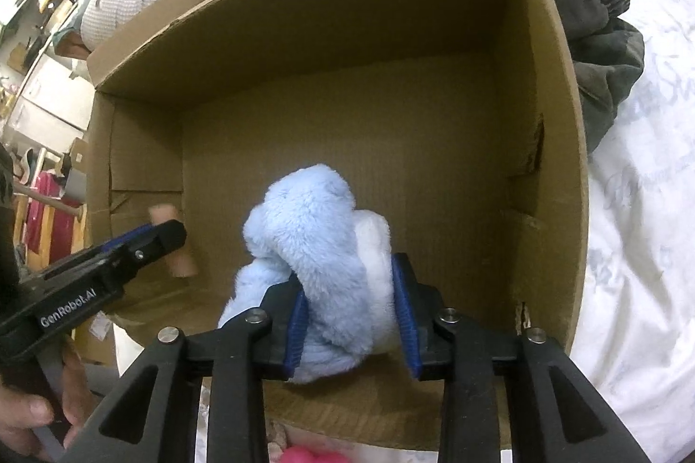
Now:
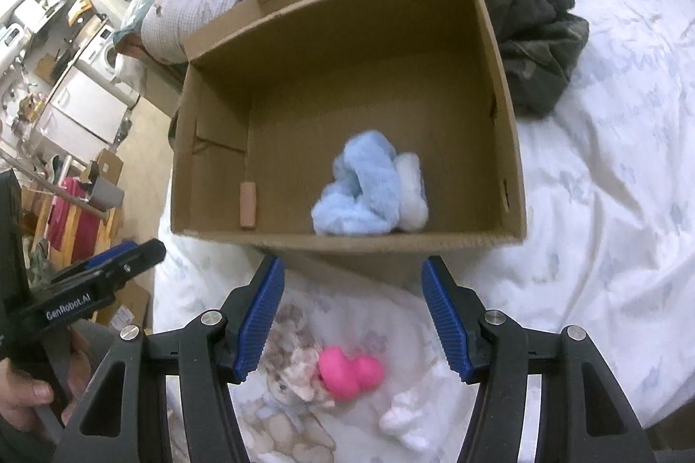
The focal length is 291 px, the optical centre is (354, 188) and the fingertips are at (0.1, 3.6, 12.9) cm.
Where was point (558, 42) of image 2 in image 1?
[618, 68]
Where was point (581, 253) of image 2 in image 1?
[594, 356]
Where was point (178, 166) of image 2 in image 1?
[92, 229]
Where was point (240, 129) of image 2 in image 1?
[173, 161]
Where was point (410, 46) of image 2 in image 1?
[393, 50]
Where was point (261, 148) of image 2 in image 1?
[197, 188]
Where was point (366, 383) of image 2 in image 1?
out of view
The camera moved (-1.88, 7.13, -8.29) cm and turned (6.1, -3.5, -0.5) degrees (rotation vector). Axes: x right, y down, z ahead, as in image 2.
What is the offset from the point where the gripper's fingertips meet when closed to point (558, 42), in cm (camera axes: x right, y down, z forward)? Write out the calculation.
Same point in image 1: (618, 68)
Lens distortion: too large to triangulate
Depth by eye ≈ 18.8 cm
Right of the camera ≈ 18.2 cm
Down from the camera ≈ -13.0 cm
Offset = (right, down, depth) − fingertips = (18.2, -13.0, 18.8) − (0.1, 3.6, 12.9) = (18.1, -16.6, 5.9) cm
Would the fingertips close on that exact spot? no
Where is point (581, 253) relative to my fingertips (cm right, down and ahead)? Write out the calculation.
Same point in image 1: (594, 356)
Lens distortion: too large to triangulate
Depth by eye ≈ 17.7 cm
Right of the camera ≈ 18.2 cm
Down from the camera ≈ 5.3 cm
Offset = (right, down, depth) − fingertips = (18.2, 5.3, 17.7) − (0.1, 3.6, 12.9) = (18.1, 1.7, 4.8) cm
Would the fingertips close on that exact spot? no
